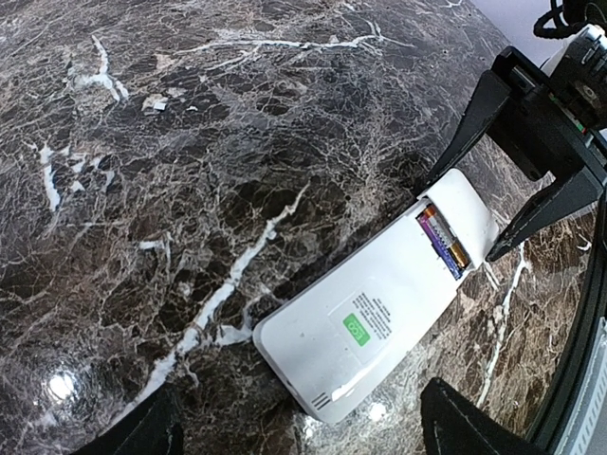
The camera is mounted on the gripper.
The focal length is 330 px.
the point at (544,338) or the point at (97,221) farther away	The point at (544,338).
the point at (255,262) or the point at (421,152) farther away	The point at (421,152).
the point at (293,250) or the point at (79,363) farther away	The point at (293,250).
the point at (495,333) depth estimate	185 millimetres.
